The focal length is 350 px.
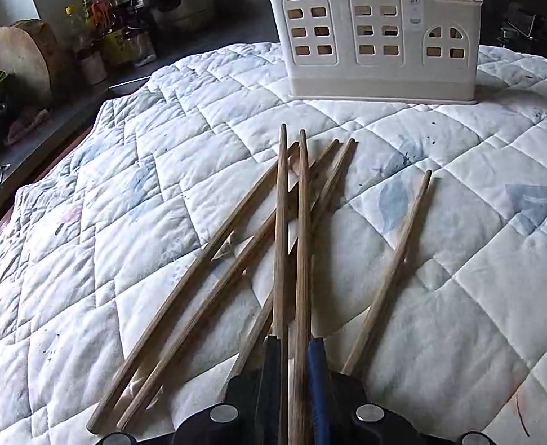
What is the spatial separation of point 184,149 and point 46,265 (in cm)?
16.1

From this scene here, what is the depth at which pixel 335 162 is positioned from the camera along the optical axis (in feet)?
0.811

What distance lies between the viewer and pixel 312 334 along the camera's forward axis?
15.6 cm

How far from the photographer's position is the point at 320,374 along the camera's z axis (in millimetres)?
97

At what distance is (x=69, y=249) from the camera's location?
0.814 feet

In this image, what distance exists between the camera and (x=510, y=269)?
6.08 inches

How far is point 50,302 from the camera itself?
209 millimetres

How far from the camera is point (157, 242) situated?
8.87 inches

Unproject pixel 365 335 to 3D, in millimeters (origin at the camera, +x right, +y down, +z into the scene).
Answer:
(41, 50, 145)

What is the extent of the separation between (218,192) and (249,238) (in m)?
0.056

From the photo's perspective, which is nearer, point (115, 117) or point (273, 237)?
point (273, 237)

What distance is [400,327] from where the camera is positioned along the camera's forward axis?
147 millimetres

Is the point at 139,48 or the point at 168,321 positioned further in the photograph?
the point at 139,48

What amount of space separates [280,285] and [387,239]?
6.7 cm

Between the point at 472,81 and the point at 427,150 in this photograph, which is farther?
the point at 472,81

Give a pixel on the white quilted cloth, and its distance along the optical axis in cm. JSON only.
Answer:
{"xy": [545, 272], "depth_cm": 14.7}

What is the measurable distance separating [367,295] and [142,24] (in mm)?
900

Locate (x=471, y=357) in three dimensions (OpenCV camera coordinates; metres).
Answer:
(0.088, 0.058, 0.127)
